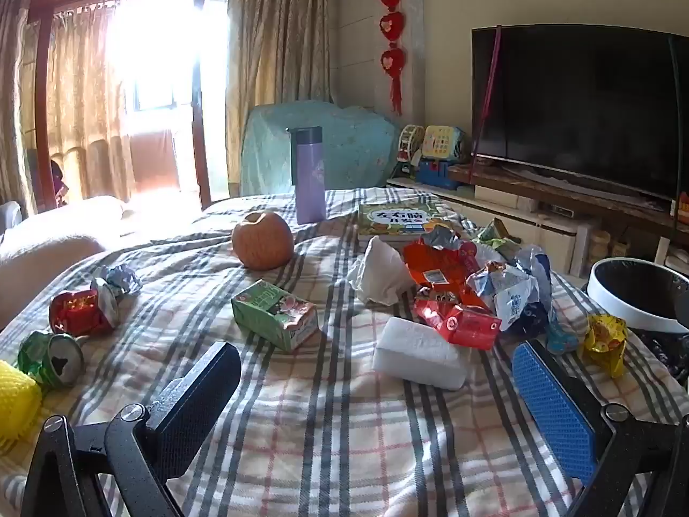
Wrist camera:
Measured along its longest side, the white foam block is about 3.1 inches.
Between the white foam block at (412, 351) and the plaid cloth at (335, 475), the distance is 4.7 inches.
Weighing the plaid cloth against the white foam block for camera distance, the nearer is the plaid cloth.
